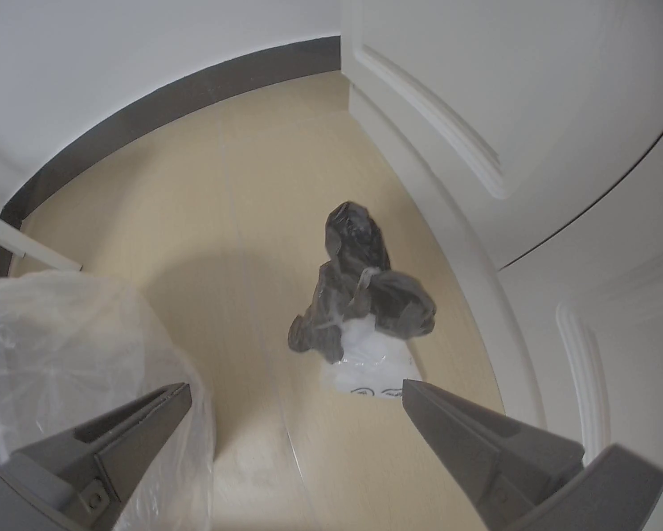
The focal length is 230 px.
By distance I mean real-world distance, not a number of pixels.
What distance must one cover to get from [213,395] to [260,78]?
0.660 meters

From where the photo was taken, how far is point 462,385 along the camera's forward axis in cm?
24.7

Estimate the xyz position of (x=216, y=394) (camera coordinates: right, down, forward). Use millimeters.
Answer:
(-135, 158, 233)

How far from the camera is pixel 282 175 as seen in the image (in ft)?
1.177

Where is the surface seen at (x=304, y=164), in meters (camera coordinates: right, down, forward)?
(-0.042, -0.169, 0.368)

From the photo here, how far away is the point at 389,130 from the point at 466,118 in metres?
0.165

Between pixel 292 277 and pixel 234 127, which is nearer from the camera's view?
pixel 292 277

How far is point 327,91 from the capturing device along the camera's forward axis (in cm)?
46.2

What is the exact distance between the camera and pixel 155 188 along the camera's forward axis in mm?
353

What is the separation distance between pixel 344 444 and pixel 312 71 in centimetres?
74.6

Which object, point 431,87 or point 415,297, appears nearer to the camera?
point 415,297

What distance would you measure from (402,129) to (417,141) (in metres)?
0.032

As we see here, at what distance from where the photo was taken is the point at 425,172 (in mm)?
277

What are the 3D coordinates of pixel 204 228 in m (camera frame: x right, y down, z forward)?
(-0.193, -0.058, 0.319)

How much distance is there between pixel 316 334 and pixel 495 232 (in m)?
0.186

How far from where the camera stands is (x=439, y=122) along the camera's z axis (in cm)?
20.7

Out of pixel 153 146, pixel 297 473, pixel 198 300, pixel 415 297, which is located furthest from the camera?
pixel 153 146

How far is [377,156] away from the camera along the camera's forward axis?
378mm

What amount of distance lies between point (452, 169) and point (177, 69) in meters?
0.581

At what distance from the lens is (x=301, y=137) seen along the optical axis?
396 millimetres

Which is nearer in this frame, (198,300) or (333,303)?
(333,303)

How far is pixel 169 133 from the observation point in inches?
16.62

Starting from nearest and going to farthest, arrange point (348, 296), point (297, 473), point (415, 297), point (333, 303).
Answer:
point (415, 297) < point (348, 296) < point (333, 303) < point (297, 473)
